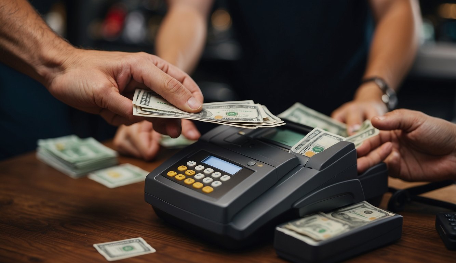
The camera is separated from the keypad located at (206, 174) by 65.0 cm.
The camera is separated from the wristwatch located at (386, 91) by 95.1 cm.
